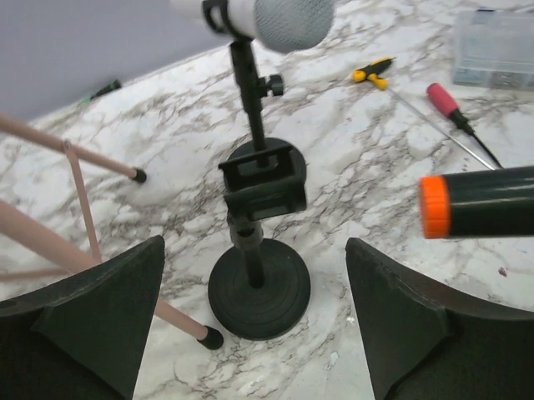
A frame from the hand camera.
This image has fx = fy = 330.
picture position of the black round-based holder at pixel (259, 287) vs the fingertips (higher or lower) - lower
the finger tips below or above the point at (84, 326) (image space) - above
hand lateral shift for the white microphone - 1.7 cm to the right
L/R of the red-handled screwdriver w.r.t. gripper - right
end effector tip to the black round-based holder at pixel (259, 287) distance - 20.6 cm
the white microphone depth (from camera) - 18.9 cm
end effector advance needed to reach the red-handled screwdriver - 32.7 cm
